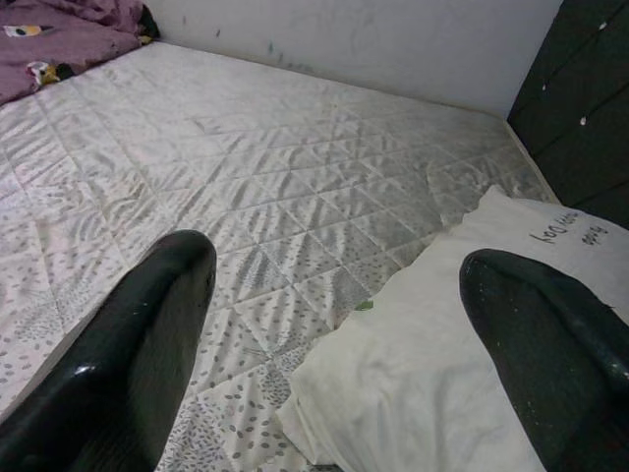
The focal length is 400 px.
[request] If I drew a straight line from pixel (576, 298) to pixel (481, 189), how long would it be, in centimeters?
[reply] 96.5 cm
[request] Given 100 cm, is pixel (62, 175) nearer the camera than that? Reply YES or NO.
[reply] YES
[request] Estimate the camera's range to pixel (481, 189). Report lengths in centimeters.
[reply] 96.1 cm
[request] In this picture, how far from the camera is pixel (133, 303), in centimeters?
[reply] 6.6 cm
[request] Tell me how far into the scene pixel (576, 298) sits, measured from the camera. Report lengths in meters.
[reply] 0.071 m
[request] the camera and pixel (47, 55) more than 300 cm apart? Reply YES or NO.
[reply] NO
